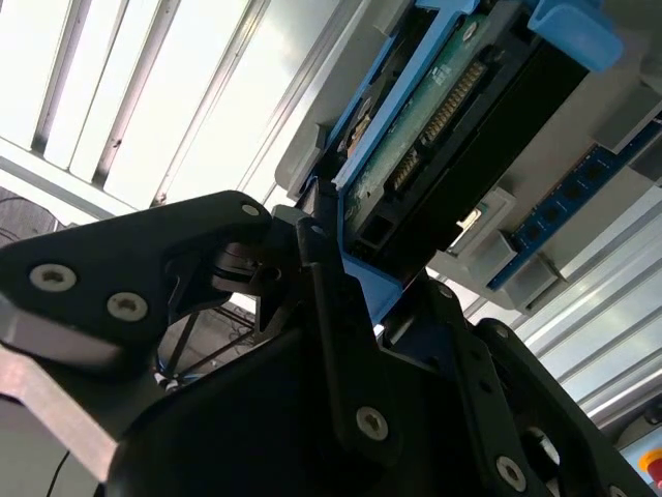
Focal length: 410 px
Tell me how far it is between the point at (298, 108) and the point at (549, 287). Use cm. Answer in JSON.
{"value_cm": 20.1}

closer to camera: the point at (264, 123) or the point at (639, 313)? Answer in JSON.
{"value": "point at (264, 123)"}

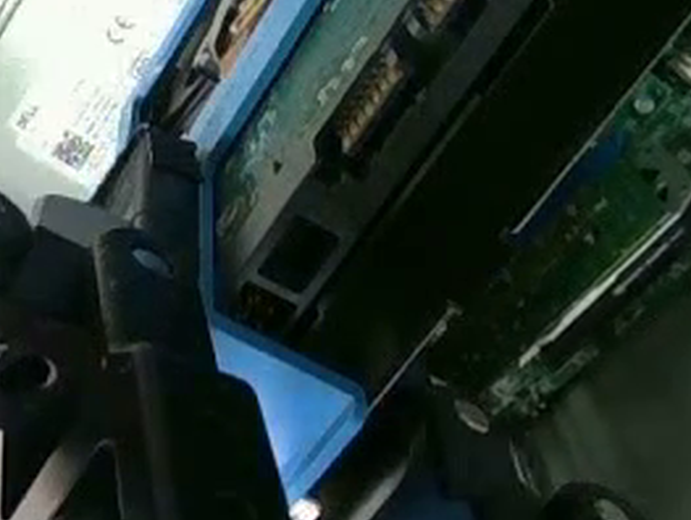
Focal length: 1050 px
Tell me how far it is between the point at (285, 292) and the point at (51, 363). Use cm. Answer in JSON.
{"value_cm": 3.5}

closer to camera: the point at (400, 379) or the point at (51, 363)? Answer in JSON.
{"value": "point at (51, 363)"}

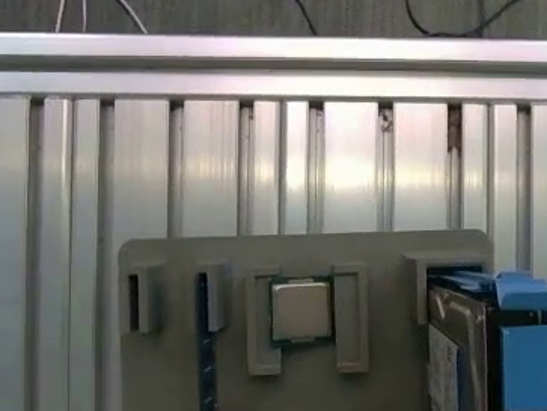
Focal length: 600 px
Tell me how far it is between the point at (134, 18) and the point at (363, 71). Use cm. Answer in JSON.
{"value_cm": 101.1}

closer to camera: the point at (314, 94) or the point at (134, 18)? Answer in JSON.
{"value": "point at (314, 94)"}

